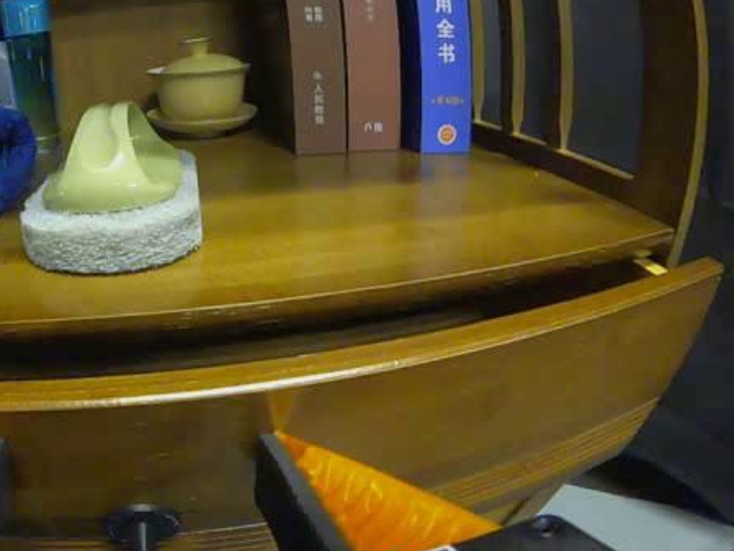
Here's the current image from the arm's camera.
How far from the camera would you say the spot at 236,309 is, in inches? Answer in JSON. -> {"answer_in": 6.4}
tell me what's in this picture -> a gripper is in front of a slightly open wooden drawer, and on the surface above it are a scrubbing sponge with a handle, a lidded teacup on a saucer, some upright books and a few partly visible items at the left edge.
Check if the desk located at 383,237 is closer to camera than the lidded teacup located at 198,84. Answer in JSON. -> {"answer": true}
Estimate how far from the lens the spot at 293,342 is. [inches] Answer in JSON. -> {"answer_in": 6.9}
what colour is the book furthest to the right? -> it's blue with white lettering.
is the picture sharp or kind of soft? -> it's a bit soft and grainy, though the bigger characters on the book spines are still readable.
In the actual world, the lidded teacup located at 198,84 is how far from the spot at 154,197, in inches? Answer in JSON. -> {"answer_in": 8.0}
